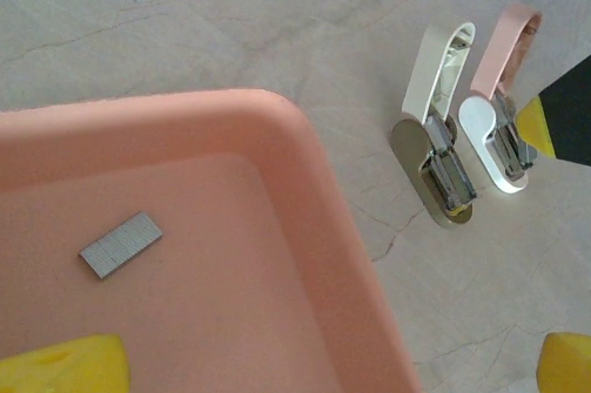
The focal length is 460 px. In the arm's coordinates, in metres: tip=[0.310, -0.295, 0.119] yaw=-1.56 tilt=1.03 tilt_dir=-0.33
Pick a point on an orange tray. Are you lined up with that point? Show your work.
Orange tray: pixel (250, 318)
Spot straight below the gripper: (204, 389)
Offset right in the image ≈ 0.015 m
Offset up in the image ≈ 0.027 m
Image right, in the arm's axes = (cos(yaw), sin(yaw)) = (cos(-1.56), sin(-1.56)) = (0.011, -1.000)
Image up, in the arm's axes = (-sin(yaw), cos(yaw)) = (1.000, 0.011)
Move = offset right × image right + offset up × image up = 0.015 × (0.011, -1.000) + 0.027 × (1.000, 0.011) = (0.027, -0.015) m
Goal = tip + move = (0.310, -0.295) + (0.027, -0.015) = (0.337, -0.310) m
Length of the move = √(0.027² + (-0.015)²) = 0.031 m
Lined up (within 0.02 m)? 0.031 ≥ 0.02, so no
